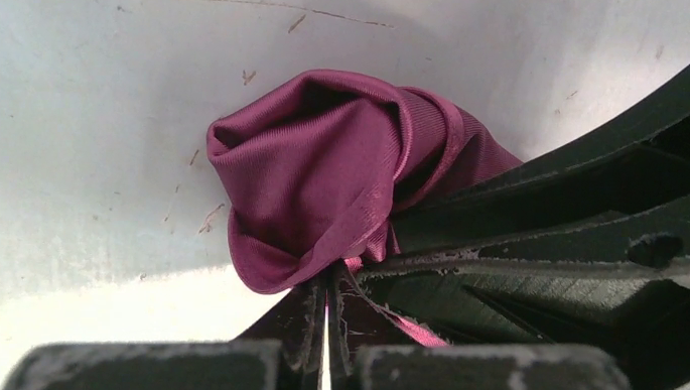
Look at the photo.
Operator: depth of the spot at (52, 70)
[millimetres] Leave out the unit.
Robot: 96
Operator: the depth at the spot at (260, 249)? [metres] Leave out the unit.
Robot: 0.131
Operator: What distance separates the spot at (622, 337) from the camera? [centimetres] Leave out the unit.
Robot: 11.3
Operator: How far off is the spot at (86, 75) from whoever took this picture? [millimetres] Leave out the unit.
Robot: 100
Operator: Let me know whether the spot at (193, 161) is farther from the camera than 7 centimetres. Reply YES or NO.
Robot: YES
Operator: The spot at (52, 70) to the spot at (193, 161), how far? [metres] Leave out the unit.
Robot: 0.039
